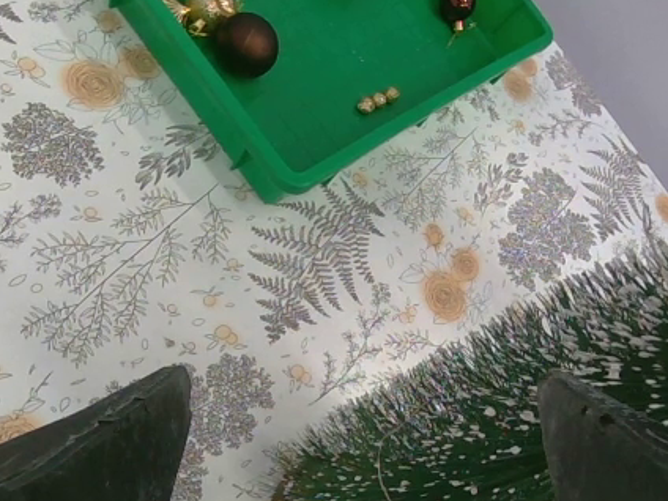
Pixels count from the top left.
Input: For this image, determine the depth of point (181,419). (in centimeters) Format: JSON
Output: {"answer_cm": 14.3}
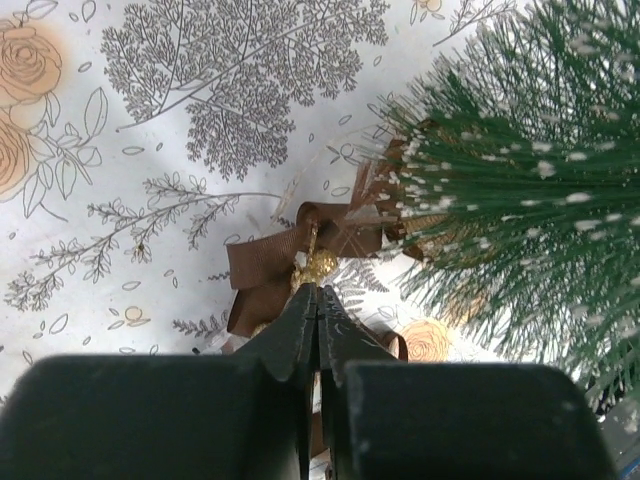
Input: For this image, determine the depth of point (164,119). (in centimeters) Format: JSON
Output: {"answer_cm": 17.3}
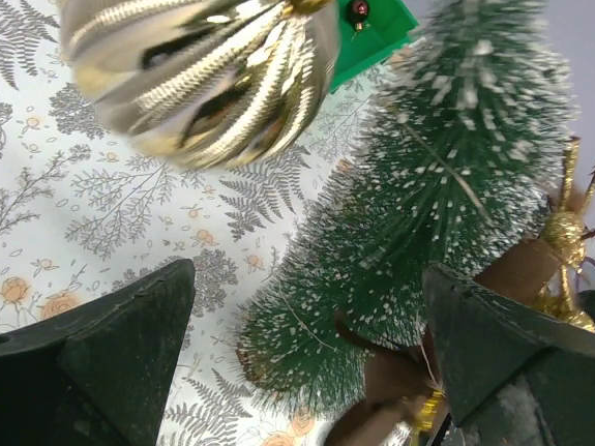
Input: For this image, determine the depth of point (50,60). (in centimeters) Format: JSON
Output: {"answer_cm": 40.4}
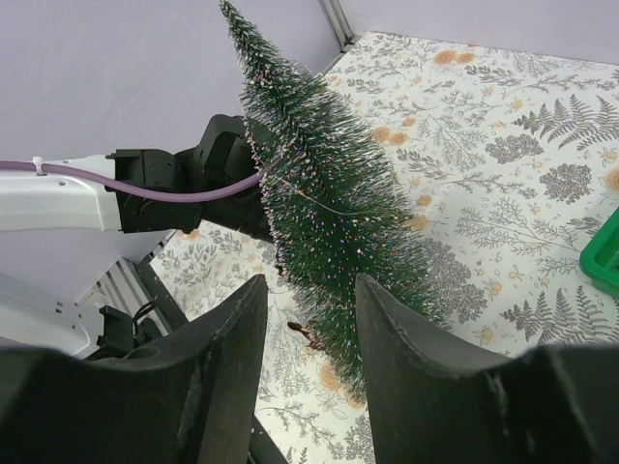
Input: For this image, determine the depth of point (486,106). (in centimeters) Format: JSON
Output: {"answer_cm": 60.0}
